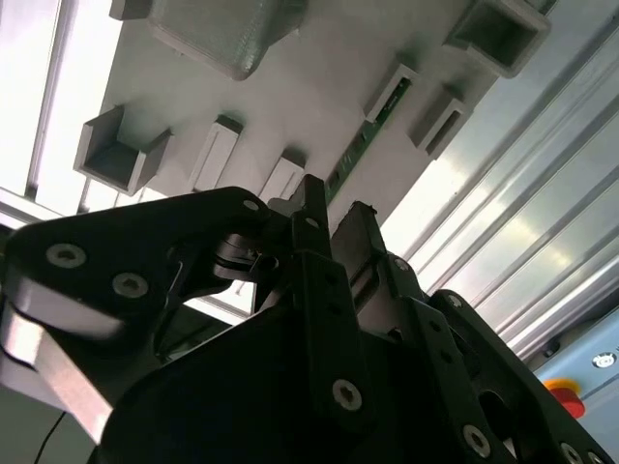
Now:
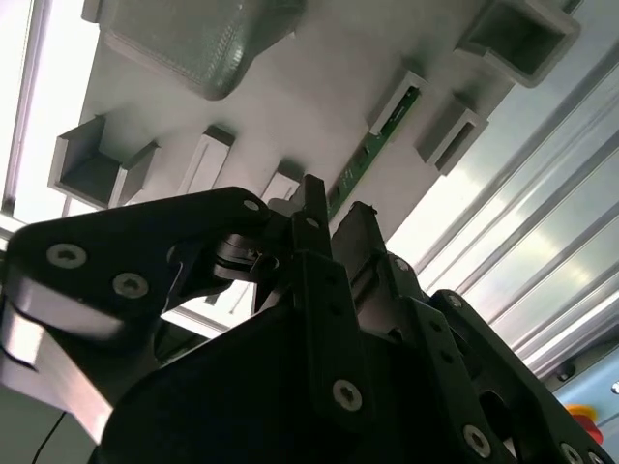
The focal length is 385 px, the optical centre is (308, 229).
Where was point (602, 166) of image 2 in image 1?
[579, 153]
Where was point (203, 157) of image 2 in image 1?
[214, 144]
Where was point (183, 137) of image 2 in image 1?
[195, 126]
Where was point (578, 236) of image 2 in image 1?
[560, 219]
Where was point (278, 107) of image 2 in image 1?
[282, 98]
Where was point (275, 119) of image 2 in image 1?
[279, 109]
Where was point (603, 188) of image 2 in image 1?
[581, 173]
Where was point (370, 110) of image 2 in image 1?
[367, 101]
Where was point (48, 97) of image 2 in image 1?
[72, 88]
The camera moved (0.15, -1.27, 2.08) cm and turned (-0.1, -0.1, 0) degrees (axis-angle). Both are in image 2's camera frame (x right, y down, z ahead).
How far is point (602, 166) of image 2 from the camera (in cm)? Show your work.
Match in image 1: (579, 153)
Lens distortion: small
Without the rotation = (579, 153) rotated by (0.1, 0.1, 0) degrees = (580, 152)
Disparity in x = 580 - 602 = -22 px
Pixels from centre = 580 - 308 = 272 px
Depth = (focal length × move right - pixels from centre × move ahead) / disparity = (385 × 0.15 - 272 × 2.08) / (-22) = (57.75 - 565.76) / (-22) = -508.01 / (-22) = 23.1 cm
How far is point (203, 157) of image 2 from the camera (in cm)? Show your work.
Match in image 1: (214, 144)
Lens distortion: small
Without the rotation = (214, 144) rotated by (0.1, 0.1, 0) degrees = (215, 143)
Disparity in y = 143 - 157 = -14 px
Pixels from centre = 143 - 229 = -86 px
Depth = (focal length × move down - pixels from centre × move ahead) / disparity = (385 × (-1.27) - (-86) × 2.08) / (-14) = (-488.95 - (-178.88)) / (-14) = -310.07 / (-14) = 22.1 cm
